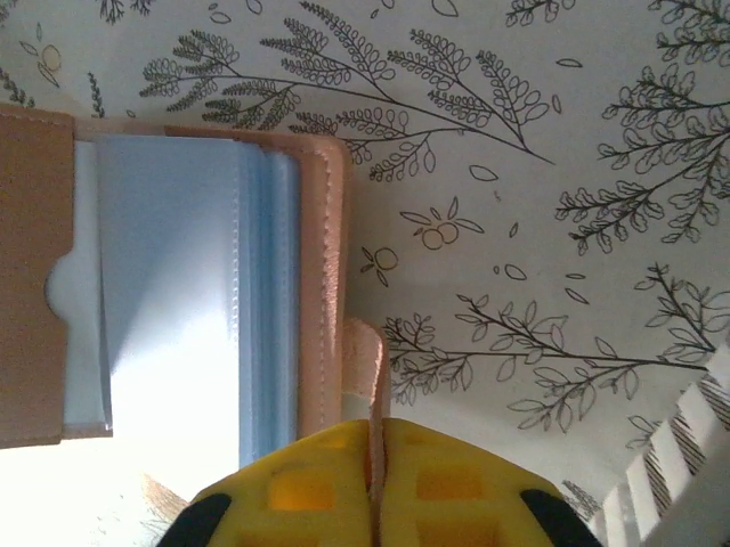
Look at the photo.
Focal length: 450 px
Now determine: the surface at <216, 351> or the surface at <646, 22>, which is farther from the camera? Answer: the surface at <216, 351>
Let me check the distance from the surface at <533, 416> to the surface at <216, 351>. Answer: about 7.8 centimetres
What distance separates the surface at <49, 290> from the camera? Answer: about 12.9 centimetres
